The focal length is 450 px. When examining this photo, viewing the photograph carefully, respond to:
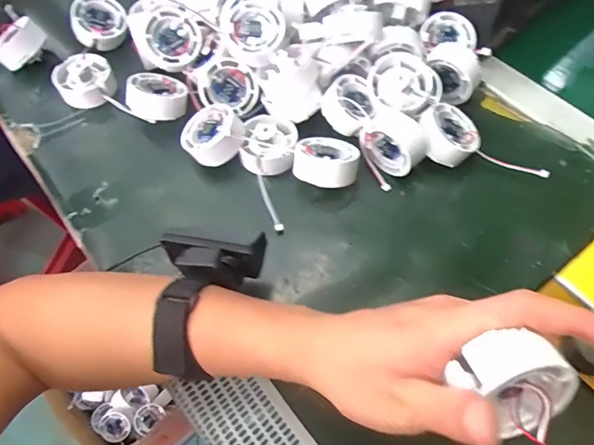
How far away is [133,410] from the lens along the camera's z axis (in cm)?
83.3

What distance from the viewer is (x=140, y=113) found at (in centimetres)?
43.9

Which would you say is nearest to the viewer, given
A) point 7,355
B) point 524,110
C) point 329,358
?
point 329,358

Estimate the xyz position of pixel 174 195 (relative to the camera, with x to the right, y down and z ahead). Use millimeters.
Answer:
(-122, -27, 455)

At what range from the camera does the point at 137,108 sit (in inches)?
17.21

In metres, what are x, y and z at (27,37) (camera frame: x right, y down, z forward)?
(-0.292, -0.200, 0.493)

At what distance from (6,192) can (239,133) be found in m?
0.638

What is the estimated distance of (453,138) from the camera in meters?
0.399

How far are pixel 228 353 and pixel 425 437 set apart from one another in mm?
162

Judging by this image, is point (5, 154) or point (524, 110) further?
point (5, 154)

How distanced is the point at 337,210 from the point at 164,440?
68.8 cm

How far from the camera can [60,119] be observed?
1.594 feet

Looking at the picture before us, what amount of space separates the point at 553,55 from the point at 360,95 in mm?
381

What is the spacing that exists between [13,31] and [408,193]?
0.452 meters

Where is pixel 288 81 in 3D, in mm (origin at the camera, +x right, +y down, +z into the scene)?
(-8, -128, 412)

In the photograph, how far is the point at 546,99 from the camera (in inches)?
18.42

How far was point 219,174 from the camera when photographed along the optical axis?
0.426 metres

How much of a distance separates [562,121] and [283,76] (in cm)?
28.2

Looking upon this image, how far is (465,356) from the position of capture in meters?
0.213

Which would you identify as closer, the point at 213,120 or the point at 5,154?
the point at 213,120

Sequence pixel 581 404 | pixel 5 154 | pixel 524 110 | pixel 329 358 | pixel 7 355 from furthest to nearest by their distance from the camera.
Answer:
pixel 5 154, pixel 524 110, pixel 581 404, pixel 7 355, pixel 329 358

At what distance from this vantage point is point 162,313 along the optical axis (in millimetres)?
280

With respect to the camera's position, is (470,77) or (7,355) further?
(470,77)
